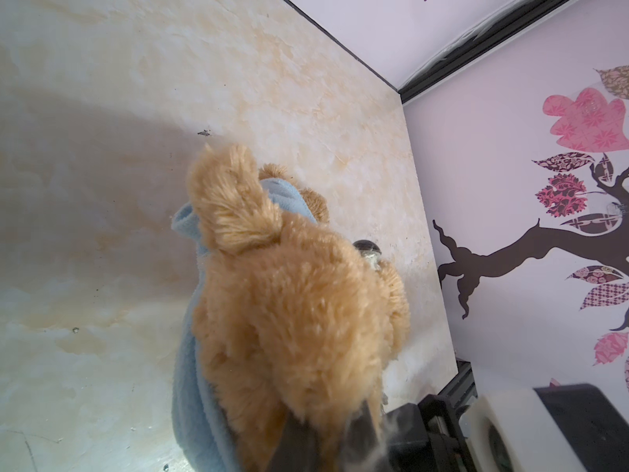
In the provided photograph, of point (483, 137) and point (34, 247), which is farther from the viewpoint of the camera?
point (483, 137)

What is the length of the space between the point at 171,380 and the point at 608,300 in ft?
2.434

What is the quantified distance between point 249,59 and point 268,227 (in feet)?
1.198

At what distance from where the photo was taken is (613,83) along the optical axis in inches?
19.02

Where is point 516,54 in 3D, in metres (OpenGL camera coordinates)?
(0.483, 0.405, -0.593)

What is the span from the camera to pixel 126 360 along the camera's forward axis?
8.62 inches

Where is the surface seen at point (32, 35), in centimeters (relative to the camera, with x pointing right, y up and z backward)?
(-22.9, 15.2, -21.5)

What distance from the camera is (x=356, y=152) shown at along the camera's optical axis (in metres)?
0.514

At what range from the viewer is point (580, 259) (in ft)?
1.713

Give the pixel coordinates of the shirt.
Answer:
(187, 367)

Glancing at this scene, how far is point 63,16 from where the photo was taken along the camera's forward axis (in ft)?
0.762

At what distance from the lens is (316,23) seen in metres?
0.544

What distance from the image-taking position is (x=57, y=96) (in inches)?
8.63

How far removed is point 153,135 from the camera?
0.265 meters

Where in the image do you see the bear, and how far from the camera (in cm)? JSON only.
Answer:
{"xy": [290, 306], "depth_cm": 8.2}

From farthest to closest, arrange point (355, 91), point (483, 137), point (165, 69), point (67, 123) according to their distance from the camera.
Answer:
point (483, 137)
point (355, 91)
point (165, 69)
point (67, 123)

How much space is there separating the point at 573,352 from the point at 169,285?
2.461 ft

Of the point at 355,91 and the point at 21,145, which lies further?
the point at 355,91

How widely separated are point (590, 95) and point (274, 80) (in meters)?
0.638
